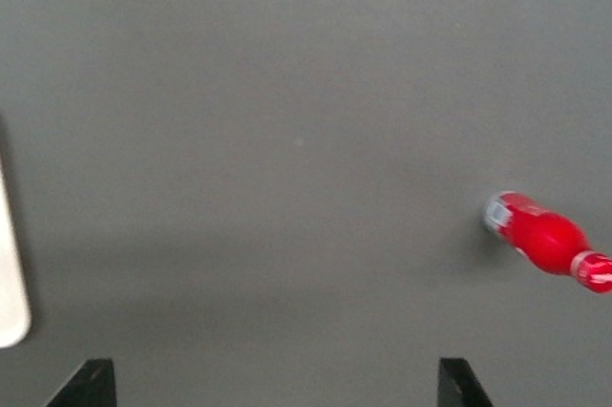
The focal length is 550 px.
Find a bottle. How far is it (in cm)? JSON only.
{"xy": [544, 235], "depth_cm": 46.0}
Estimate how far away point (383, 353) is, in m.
0.611
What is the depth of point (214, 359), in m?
0.599
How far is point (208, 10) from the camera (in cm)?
53.2
